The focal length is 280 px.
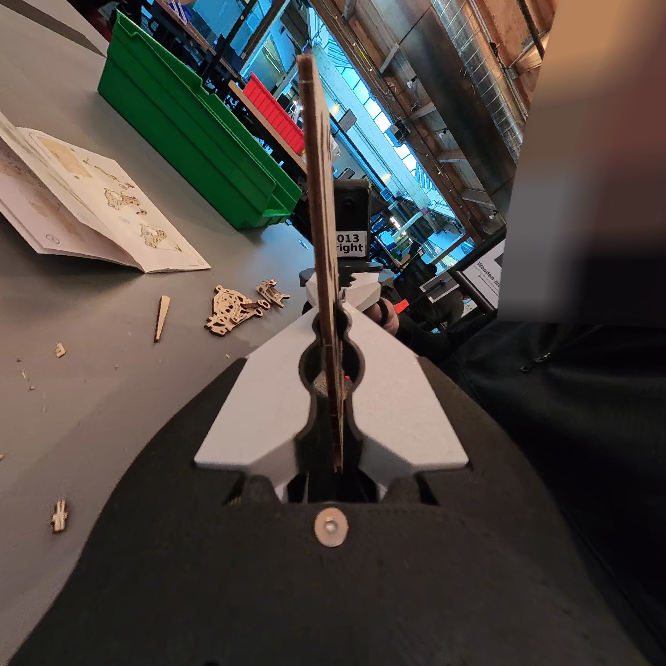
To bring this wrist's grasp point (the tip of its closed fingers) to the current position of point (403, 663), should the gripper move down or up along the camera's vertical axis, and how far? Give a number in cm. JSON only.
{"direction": "down", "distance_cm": 5.8}

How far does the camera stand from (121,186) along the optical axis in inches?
11.80

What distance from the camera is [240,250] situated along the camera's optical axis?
427 mm

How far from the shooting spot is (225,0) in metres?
4.624

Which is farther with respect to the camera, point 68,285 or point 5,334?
point 68,285

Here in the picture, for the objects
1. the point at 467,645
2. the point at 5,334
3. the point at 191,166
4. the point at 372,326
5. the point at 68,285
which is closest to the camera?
the point at 467,645

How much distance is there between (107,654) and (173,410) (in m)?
0.168

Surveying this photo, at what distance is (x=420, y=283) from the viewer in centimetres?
279.3

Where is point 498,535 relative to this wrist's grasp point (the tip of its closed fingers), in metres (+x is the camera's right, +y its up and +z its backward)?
(0.030, -0.053, 0.100)

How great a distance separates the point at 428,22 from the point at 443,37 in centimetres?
23.1

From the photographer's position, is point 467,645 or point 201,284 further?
point 201,284

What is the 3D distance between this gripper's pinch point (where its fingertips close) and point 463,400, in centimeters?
8.8

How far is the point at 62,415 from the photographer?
0.462 feet

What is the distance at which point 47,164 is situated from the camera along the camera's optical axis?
0.205m

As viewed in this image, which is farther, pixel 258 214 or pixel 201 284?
pixel 258 214

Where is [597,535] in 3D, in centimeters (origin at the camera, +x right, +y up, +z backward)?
(16.2, -12.4, -17.1)

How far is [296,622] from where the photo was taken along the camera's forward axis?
39 millimetres

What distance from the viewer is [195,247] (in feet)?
1.105

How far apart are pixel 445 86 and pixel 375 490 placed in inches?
184.94

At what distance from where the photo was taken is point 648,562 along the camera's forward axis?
15.1 centimetres

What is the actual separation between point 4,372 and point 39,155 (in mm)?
175

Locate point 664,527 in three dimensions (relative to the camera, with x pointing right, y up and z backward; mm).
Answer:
(180, -106, -152)

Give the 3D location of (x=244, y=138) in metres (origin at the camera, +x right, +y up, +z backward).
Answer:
(-0.184, 0.405, -0.581)

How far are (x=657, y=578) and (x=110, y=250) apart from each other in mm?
394

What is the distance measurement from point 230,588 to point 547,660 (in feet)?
0.145

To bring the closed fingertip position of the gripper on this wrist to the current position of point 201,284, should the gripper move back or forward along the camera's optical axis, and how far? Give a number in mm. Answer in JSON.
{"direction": "forward", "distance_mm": 147}

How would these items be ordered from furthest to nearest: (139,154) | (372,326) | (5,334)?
(139,154), (5,334), (372,326)
